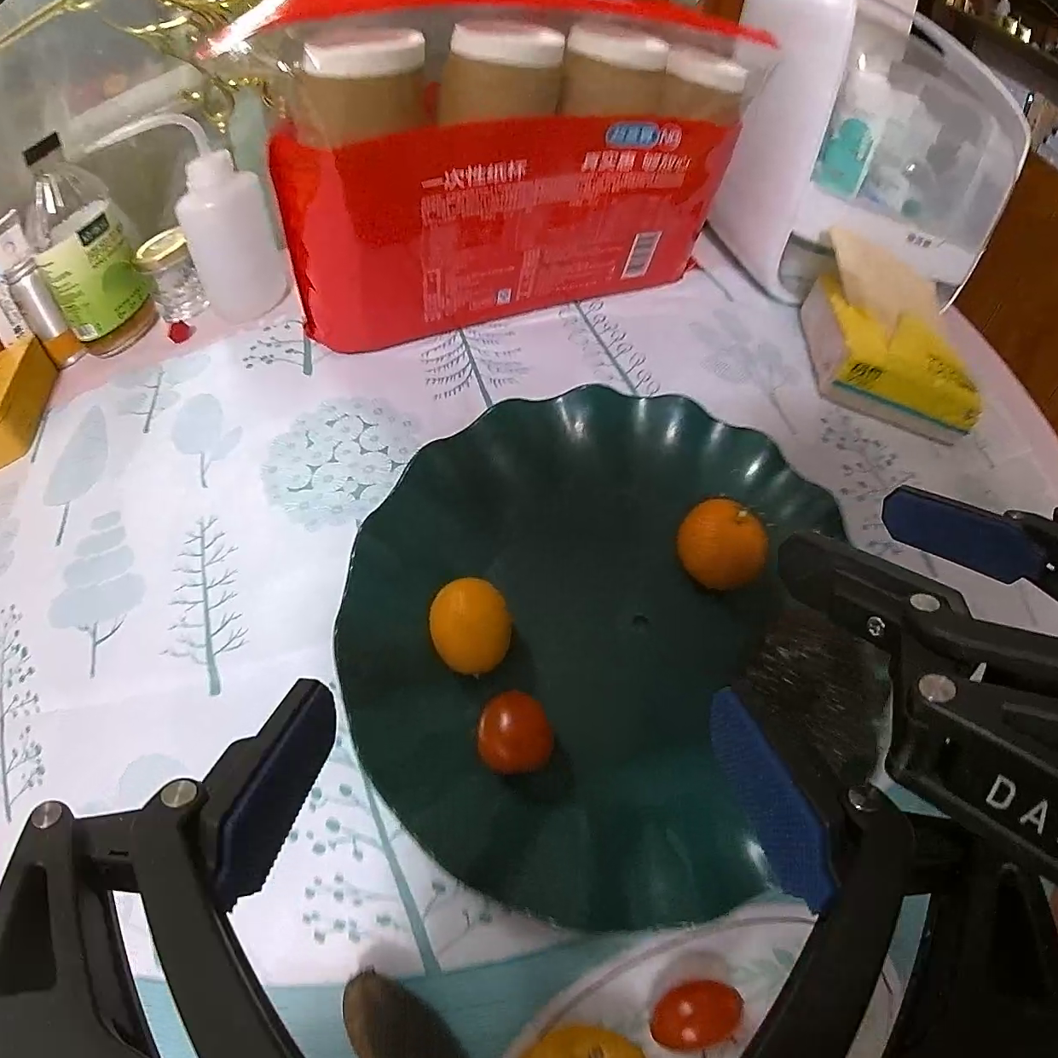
Operator: Sorting objects by depth in ascending order, with depth measured from the camera, which comes first, the yellow tissue pack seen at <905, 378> or the red cherry tomato seen at <512, 728>?
Robot: the red cherry tomato
Operator: Turn the picture a quarter turn counterclockwise: would the red cherry tomato seen at <512, 728> be below or above the yellow tissue pack?
Robot: below
Operator: If I exchange the positions of the yellow tissue pack and the red cherry tomato seen at <512, 728>, which way does the red cherry tomato seen at <512, 728> travel in this photo, left or right?
Robot: right
Operator: Would `dist(the yellow tissue pack) < dist(the red cherry tomato seen at <512, 728>)` evaluate to true, with dist measured from the camera?
Robot: no
